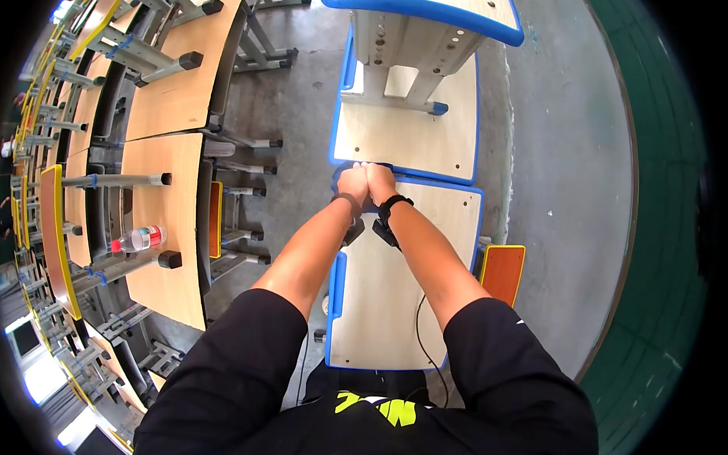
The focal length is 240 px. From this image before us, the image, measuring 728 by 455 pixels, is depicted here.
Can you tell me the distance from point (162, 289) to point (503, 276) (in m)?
1.43

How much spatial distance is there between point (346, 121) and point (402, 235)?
343 mm

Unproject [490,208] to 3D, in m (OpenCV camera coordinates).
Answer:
(0.795, -0.114, 1.341)

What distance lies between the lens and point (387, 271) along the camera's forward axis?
0.60m

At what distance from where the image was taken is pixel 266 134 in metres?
1.26

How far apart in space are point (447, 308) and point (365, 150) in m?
0.42

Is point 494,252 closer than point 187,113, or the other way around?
point 187,113

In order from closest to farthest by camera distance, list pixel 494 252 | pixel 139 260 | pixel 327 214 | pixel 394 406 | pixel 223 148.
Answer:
pixel 394 406
pixel 327 214
pixel 139 260
pixel 223 148
pixel 494 252

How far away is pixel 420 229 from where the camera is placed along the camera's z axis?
35.6 centimetres

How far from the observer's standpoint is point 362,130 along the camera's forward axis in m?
0.56

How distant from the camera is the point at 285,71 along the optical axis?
1.17 meters

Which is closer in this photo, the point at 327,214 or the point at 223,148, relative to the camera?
the point at 327,214

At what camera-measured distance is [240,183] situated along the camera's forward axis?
1.29 m

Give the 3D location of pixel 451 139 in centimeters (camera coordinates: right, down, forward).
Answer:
(23.5, -23.3, 57.1)

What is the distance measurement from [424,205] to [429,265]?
303 mm

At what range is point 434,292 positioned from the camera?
0.30 m

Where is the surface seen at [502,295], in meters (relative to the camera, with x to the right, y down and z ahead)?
(0.681, 0.332, 0.985)

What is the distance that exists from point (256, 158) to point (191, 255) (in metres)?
0.82

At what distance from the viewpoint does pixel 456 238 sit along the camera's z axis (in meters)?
0.61

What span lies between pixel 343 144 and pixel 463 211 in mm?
360

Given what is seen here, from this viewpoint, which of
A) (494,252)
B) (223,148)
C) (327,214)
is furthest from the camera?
(494,252)

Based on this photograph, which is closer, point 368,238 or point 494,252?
point 368,238

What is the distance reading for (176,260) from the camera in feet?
1.88
